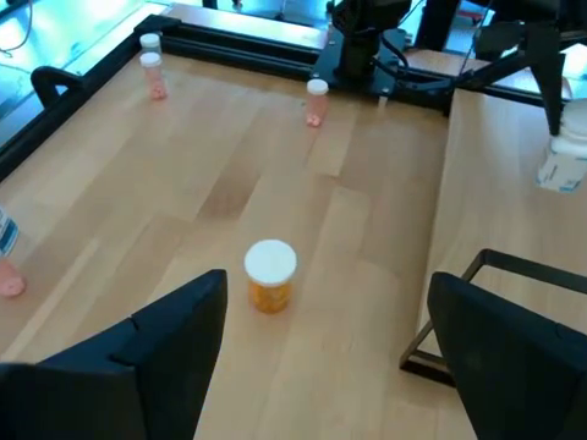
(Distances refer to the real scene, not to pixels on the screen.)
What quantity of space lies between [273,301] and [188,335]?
0.29 m

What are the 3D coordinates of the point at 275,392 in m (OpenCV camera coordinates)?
(-0.015, 0.149, 0.338)

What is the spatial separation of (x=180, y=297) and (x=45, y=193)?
46.4 centimetres

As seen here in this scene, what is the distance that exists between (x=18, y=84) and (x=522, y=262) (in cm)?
245.2

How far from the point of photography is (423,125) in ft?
1.91

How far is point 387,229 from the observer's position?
0.46 metres

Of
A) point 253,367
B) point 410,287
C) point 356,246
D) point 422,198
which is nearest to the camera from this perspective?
point 253,367

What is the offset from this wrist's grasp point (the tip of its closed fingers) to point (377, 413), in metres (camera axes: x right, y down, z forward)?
(0.061, 0.144, 0.222)

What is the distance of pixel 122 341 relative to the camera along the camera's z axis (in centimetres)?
6.6

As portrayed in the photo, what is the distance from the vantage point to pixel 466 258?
1.249ft

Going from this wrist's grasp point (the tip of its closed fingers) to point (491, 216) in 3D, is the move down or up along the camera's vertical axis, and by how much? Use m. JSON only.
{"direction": "up", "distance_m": 0.023}

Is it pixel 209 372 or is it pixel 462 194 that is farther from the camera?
pixel 462 194

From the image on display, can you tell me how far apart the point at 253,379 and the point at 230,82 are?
45.6 cm

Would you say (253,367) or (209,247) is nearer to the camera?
(253,367)

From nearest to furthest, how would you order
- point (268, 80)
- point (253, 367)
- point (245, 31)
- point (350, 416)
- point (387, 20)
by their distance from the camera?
1. point (350, 416)
2. point (253, 367)
3. point (387, 20)
4. point (268, 80)
5. point (245, 31)

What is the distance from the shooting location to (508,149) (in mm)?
485

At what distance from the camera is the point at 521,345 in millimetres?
69

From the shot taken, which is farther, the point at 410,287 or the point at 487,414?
the point at 410,287

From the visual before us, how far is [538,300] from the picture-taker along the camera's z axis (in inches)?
14.00

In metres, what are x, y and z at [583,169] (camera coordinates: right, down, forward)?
(0.259, -0.045, 0.350)

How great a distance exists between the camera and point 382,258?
1.411ft

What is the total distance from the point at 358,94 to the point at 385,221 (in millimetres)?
254

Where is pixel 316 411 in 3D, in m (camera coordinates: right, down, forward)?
(0.019, 0.161, 0.330)

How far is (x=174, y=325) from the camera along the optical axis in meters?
0.07

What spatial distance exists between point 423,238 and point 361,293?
0.351 ft

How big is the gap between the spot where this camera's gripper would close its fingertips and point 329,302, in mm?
293

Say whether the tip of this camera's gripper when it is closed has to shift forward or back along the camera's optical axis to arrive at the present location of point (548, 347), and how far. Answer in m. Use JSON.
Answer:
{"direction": "back", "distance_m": 0.045}
